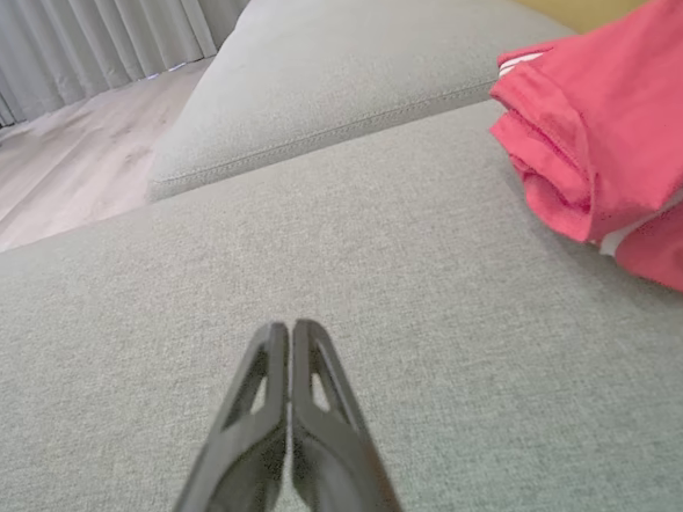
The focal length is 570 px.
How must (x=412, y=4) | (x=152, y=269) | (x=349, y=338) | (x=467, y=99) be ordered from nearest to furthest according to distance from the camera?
(x=349, y=338)
(x=152, y=269)
(x=467, y=99)
(x=412, y=4)

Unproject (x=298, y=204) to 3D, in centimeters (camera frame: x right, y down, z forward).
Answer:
(-2.7, -3.2, 36.1)

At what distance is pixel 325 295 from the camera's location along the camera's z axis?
269mm

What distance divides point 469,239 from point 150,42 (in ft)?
12.274

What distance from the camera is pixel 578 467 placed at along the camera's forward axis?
0.174 m

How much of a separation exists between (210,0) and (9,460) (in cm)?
366.8

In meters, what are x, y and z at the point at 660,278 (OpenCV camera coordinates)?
(0.113, 0.008, 0.214)

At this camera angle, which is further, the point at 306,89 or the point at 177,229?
the point at 306,89

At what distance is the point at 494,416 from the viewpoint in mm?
195

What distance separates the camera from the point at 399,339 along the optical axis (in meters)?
0.232

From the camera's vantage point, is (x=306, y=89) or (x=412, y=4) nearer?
(x=306, y=89)

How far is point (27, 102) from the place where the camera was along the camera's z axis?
3676 millimetres

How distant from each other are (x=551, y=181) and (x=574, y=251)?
0.107ft

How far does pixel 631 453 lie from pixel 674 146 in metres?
0.113

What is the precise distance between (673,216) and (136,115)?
2809 millimetres

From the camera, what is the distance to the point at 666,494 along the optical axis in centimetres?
16.3

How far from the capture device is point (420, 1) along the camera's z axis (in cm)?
94.8

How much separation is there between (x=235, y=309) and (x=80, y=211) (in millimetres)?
1665

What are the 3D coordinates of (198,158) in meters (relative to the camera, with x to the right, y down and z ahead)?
(-0.167, -0.114, 0.662)

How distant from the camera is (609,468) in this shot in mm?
172

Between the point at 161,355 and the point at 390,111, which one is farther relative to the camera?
the point at 390,111

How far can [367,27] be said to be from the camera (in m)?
0.891

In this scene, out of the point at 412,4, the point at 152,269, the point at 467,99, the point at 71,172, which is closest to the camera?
the point at 152,269
